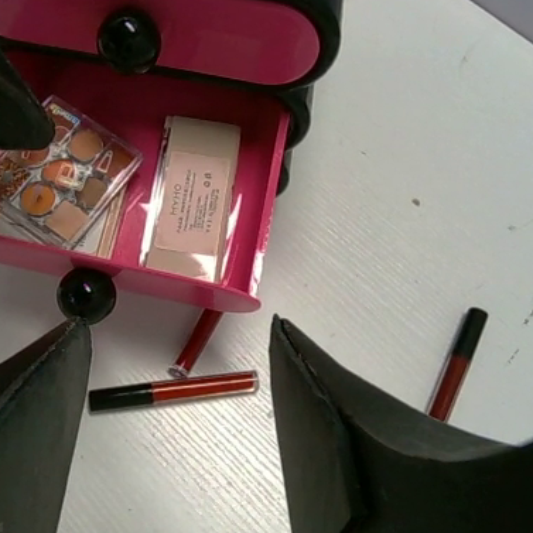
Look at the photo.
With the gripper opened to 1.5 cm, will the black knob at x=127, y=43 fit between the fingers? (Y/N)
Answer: N
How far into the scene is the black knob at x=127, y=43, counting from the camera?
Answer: 25 cm
